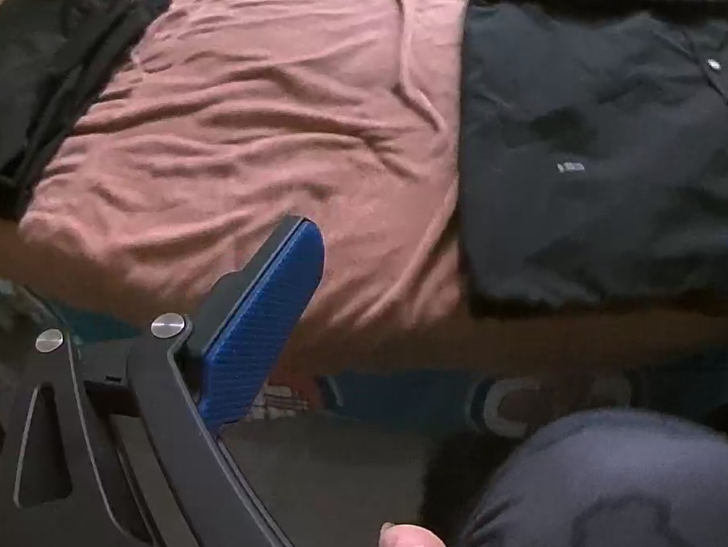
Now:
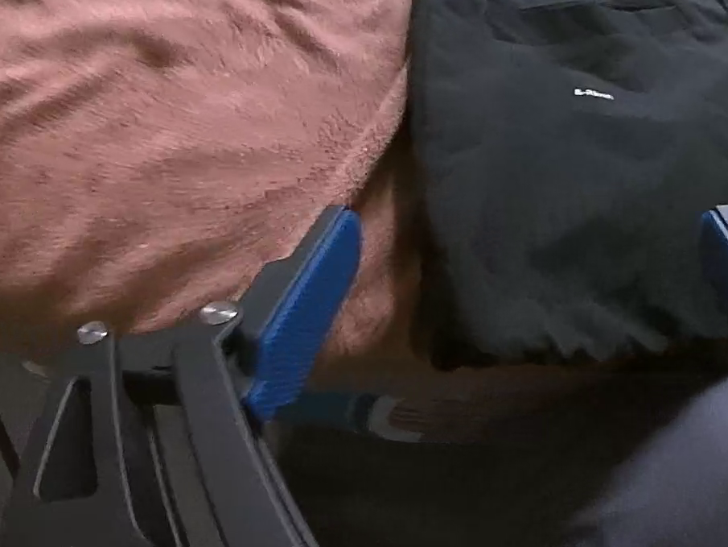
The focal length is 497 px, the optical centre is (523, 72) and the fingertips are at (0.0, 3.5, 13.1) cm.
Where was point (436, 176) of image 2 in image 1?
[471, 228]
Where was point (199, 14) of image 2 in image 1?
[337, 166]
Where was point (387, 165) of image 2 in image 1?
[451, 228]
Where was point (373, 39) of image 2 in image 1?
[438, 162]
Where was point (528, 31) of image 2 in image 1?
[529, 136]
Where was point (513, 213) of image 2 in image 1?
[510, 241]
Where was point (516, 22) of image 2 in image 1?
[521, 132]
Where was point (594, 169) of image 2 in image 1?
[567, 212]
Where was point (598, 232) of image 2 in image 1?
[562, 245]
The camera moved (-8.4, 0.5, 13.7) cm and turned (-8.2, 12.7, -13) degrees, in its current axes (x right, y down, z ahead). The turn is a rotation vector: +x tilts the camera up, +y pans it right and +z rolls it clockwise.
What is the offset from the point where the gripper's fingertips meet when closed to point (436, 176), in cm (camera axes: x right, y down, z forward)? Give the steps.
In image 1: (471, 228)
Lens distortion: small
With the camera's turn undone = (471, 228) rotated by (8.2, -12.7, 13) degrees = (332, 131)
Parallax in x = 332 - 436 = -104 px
Pixels from centre = 332 - 523 = -191 px
Depth = (focal length * move right - pixels from centre * move ahead) / parallax = (497 * (-8.4) - (-191) * 13.7) / (-104) = (-4174.8 - (-2616.7)) / (-104) = -1558.1 / (-104) = 15.0 cm
Right of the camera = (x - centre x) * depth / focal length = (436 - 523) * 15.0 / 497 = -2.6 cm
Down from the camera = (y - centre y) * depth / focal length = (176 - 72) * 15.0 / 497 = 3.1 cm
Offset = (right, down, depth) - fingertips = (-2.6, 3.1, 15.0) - (0.0, 3.5, 13.1) = (-2.6, -0.4, 1.9) cm
Would closing now pinch that exact spot? no
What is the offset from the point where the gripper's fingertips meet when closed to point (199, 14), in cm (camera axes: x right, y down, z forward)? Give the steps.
In image 1: (337, 166)
Lens distortion: too large to triangulate
Depth by eye: about 16.6 cm
Right of the camera: about -12.9 cm
Down from the camera: about -2.3 cm
Offset = (right, down, depth) - fingertips = (-12.9, -2.3, 16.6) - (0.0, 3.5, 13.1) = (-12.9, -5.8, 3.5) cm
Would closing now pinch that exact spot? no
